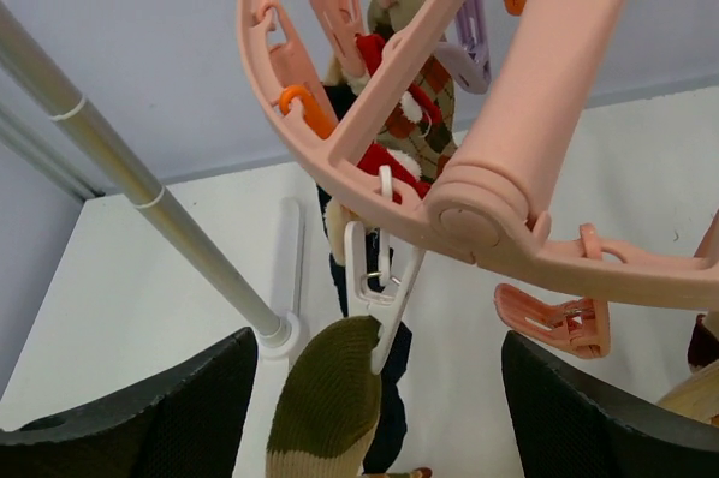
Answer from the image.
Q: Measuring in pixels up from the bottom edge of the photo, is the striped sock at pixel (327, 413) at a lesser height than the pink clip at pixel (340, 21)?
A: yes
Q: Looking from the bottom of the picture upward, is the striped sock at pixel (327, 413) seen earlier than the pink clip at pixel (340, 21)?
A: yes
